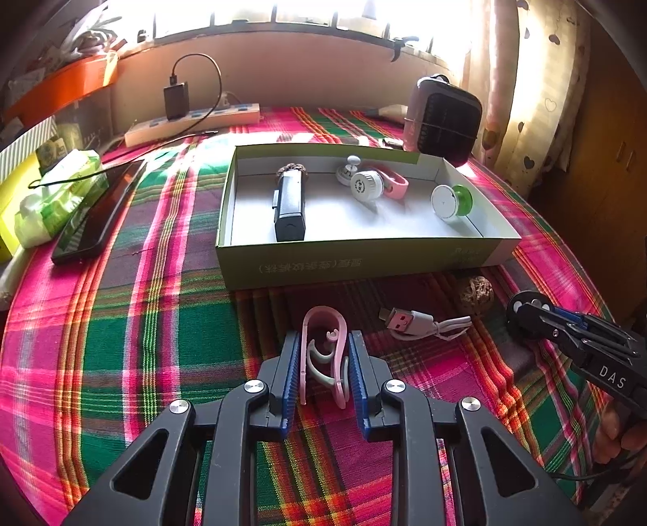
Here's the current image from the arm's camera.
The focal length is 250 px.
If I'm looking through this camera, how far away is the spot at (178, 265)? 15 centimetres
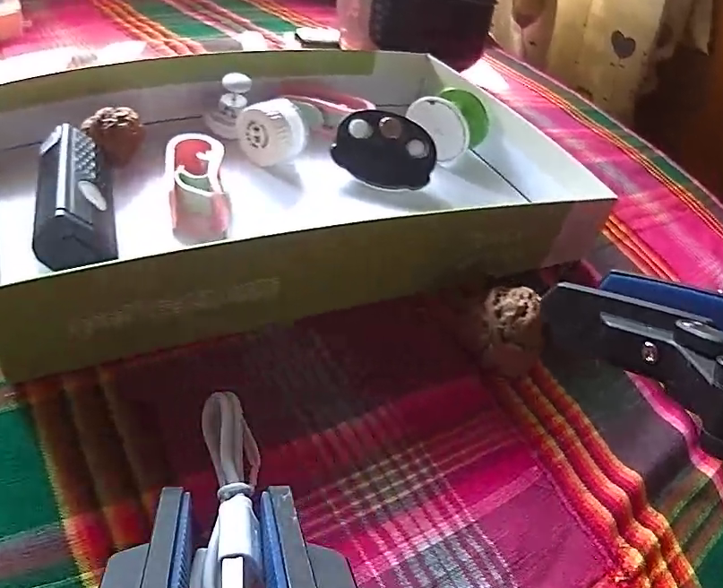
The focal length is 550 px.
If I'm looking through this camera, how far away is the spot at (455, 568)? 13 centimetres
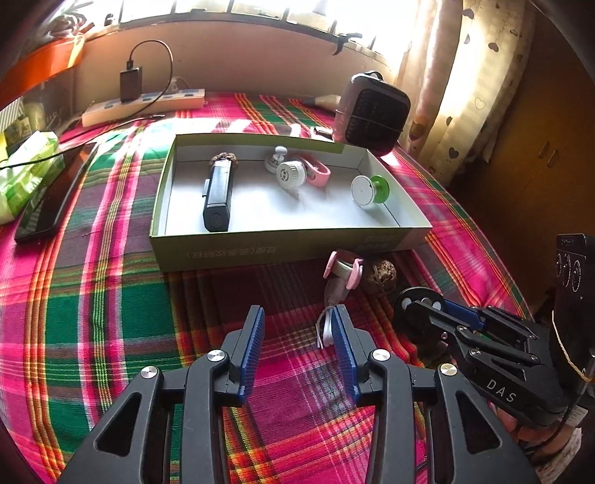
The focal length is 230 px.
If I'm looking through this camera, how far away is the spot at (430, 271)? 22 centimetres
